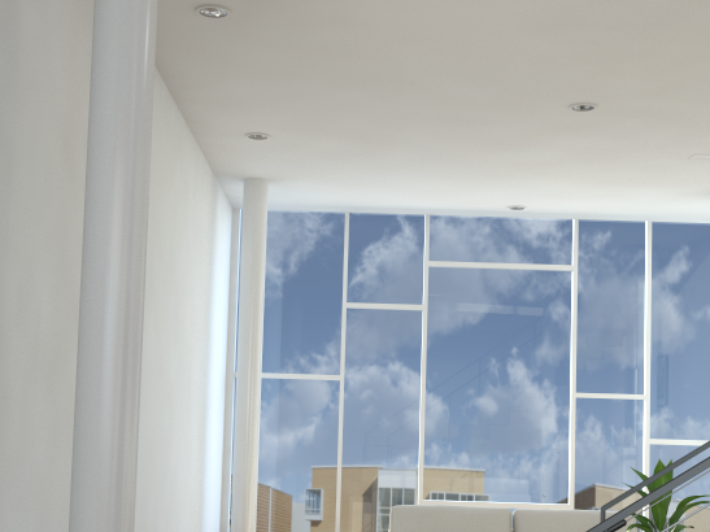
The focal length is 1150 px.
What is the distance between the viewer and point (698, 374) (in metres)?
7.75

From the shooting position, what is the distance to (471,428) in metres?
7.69

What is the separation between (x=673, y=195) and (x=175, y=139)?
10.5ft

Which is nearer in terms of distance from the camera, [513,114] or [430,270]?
[513,114]

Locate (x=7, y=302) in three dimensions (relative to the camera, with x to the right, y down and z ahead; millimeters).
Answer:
(-831, 89, 2738)

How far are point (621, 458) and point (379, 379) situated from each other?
5.58ft

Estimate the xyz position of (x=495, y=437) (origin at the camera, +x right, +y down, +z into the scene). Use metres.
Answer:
(0.94, 1.15, 7.68)

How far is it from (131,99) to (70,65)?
722mm

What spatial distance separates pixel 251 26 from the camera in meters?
4.21

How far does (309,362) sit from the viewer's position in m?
7.74

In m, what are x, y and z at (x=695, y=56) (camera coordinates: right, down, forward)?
(1.28, -0.79, 4.41)

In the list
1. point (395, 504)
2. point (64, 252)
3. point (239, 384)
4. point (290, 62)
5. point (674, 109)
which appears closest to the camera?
point (64, 252)

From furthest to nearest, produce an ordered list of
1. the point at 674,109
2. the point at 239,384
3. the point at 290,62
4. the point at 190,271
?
the point at 239,384 > the point at 190,271 > the point at 674,109 > the point at 290,62

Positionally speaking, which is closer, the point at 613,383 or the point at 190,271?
the point at 190,271

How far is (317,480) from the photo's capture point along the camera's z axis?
7632mm

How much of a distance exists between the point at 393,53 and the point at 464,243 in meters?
3.50

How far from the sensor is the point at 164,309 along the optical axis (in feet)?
16.6

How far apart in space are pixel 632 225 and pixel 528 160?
1994 millimetres

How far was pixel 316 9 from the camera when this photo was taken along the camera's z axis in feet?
13.2

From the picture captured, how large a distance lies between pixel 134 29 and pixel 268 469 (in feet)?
17.3

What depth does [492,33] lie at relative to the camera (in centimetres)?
421

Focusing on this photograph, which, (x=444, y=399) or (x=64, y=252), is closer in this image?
(x=64, y=252)

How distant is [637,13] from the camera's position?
398 centimetres
